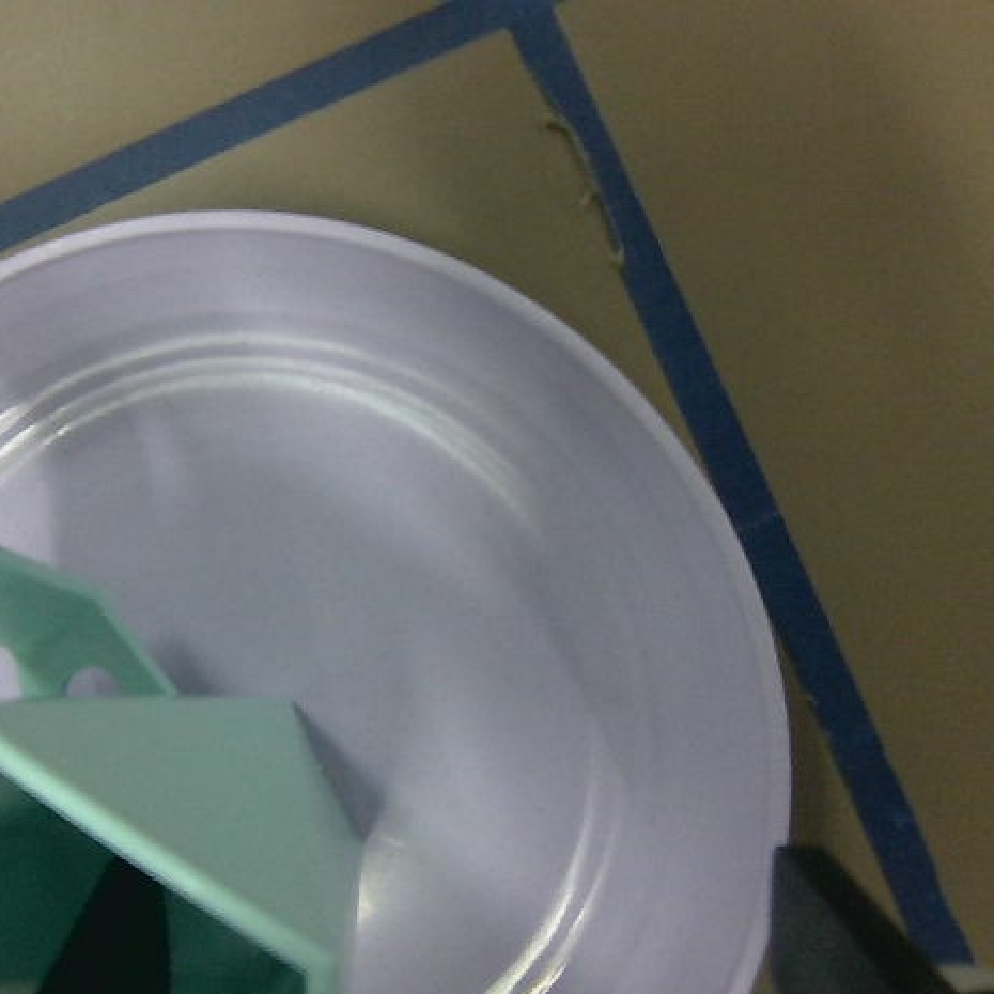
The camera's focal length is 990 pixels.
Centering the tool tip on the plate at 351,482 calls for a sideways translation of 2 cm left.
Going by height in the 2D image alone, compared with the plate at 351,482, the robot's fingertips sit lower.
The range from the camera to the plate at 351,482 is 20 cm.
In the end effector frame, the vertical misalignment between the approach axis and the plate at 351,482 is 6 cm up.
